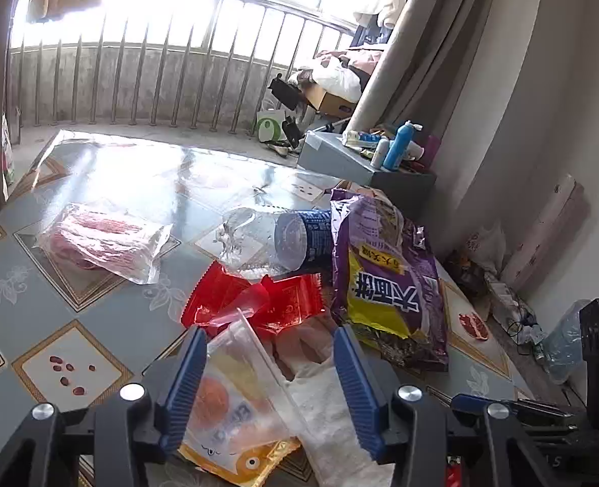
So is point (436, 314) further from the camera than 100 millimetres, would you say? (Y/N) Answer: Y
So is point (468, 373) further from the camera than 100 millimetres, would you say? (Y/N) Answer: Y
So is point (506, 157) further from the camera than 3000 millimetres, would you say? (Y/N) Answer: N
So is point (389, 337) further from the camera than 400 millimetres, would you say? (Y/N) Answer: N
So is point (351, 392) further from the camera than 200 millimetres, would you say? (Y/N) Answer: N
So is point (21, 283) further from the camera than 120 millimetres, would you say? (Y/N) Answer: Y
